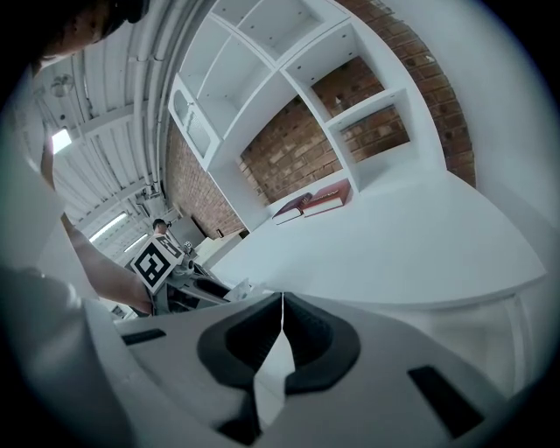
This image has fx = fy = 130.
farther one between point (369, 293) and point (166, 266)	Point (166, 266)
depth at point (342, 290)	170 millimeters
lens-to-point (189, 216) distance	2362 millimeters
direct distance point (320, 283)–point (369, 293)	81 millimeters
camera depth of point (283, 104)	511 millimeters
